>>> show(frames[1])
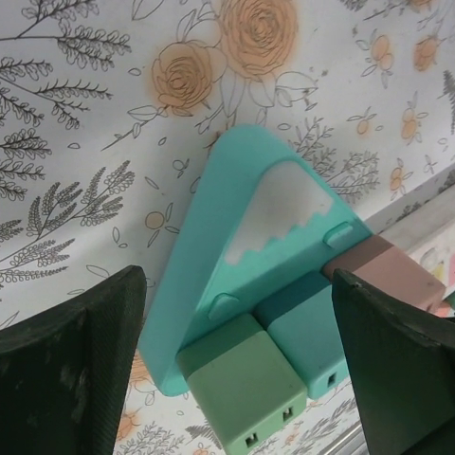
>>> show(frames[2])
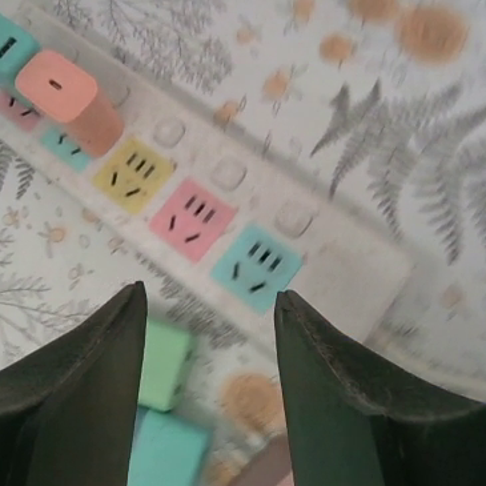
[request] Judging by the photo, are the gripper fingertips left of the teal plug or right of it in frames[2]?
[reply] right
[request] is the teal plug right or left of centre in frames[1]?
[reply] right
